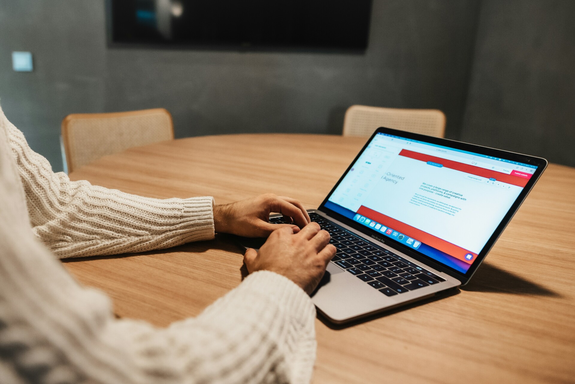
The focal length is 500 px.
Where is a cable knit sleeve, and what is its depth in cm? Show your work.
Position in the image: (102, 211)
Edges: (25, 190), (213, 237)
Apparent size = √((213 − 25)² + (237 − 190)²) = 194 px
Actual size ≈ 27.7 cm
Depth = focal length × actual size ÷ apparent size = 500 × 27.7 ÷ 194 = 71.4 cm
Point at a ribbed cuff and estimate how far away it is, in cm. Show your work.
Position in the image: (282, 294)
Edges: (250, 273), (315, 315)
Apparent size = √((315 − 250)² + (315 − 273)²) = 77 px
Actual size ≈ 8.4 cm
Depth = focal length × actual size ÷ apparent size = 500 × 8.4 ÷ 77 = 54.5 cm
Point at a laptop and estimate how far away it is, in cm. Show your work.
Position in the image: (413, 220)
Edges: (311, 298), (539, 157)
Apparent size = √((539 − 311)² + (298 − 157)²) = 268 px
Actual size ≈ 37.0 cm
Depth = focal length × actual size ÷ apparent size = 500 × 37.0 ÷ 268 = 69.0 cm
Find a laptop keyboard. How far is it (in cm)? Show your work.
Position in the image: (373, 261)
Edges: (271, 218), (435, 283)
Apparent size = √((435 − 271)² + (283 − 218)²) = 176 px
Actual size ≈ 23.3 cm
Depth = focal length × actual size ÷ apparent size = 500 × 23.3 ÷ 176 = 66.2 cm
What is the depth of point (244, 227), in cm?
74.3
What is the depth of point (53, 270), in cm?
37.6
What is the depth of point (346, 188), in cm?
83.9
